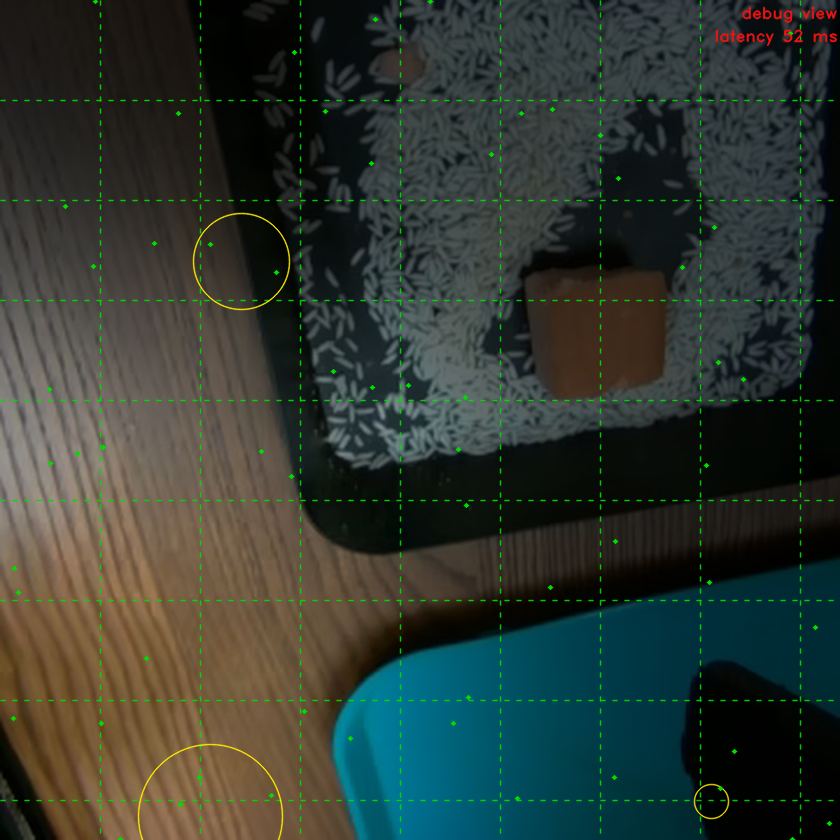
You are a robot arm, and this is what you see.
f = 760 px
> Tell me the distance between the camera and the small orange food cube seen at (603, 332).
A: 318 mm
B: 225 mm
B: 225 mm
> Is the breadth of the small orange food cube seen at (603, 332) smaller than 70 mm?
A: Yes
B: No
A: Yes
